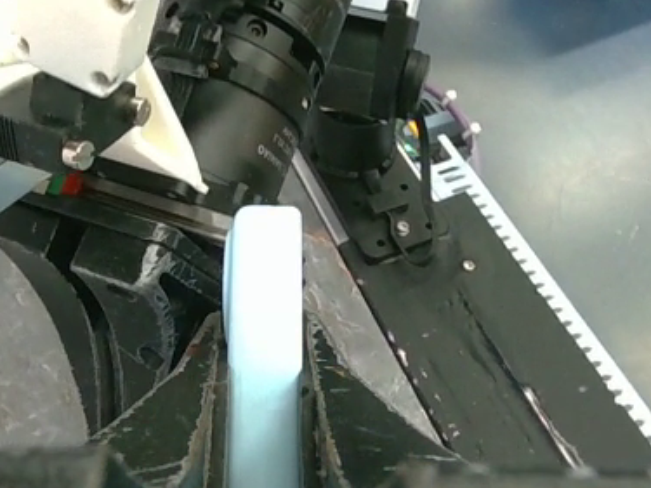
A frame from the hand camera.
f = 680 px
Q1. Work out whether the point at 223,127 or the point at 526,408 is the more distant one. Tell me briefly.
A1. the point at 526,408

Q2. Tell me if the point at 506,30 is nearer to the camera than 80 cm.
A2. yes

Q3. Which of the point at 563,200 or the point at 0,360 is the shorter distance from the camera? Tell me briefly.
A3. Going with the point at 0,360.

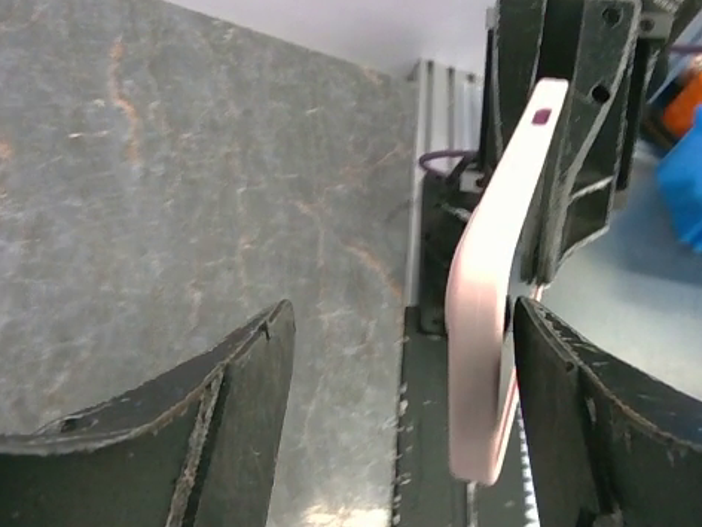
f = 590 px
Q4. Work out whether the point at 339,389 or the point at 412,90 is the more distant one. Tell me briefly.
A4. the point at 412,90

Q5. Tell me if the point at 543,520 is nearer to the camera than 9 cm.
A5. no

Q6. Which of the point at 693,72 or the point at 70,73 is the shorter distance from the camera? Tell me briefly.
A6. Going with the point at 70,73.

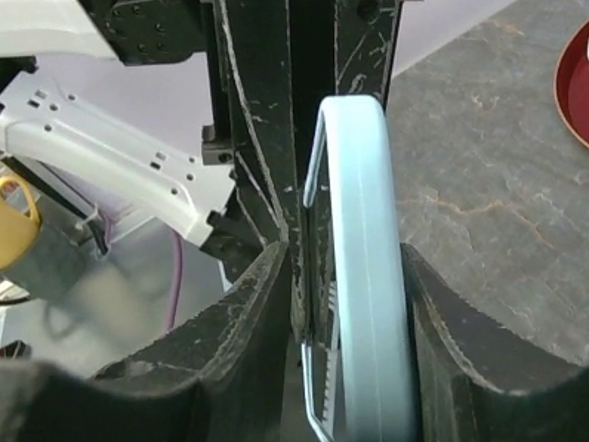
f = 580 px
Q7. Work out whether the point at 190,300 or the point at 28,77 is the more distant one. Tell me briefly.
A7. the point at 190,300

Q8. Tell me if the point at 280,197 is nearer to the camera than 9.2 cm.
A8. no

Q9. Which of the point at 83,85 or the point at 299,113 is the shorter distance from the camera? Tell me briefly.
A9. Going with the point at 299,113.

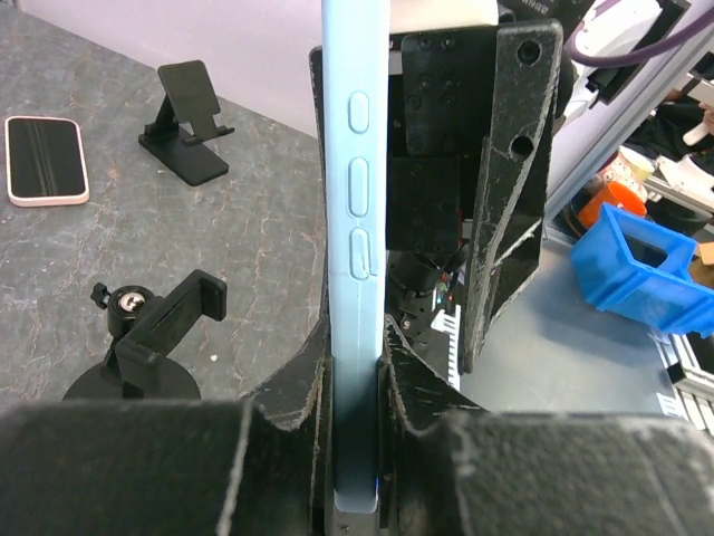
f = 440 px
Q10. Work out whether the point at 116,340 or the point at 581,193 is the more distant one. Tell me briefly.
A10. the point at 581,193

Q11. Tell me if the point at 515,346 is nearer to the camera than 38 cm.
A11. no

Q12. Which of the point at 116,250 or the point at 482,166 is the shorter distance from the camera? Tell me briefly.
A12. Going with the point at 482,166.

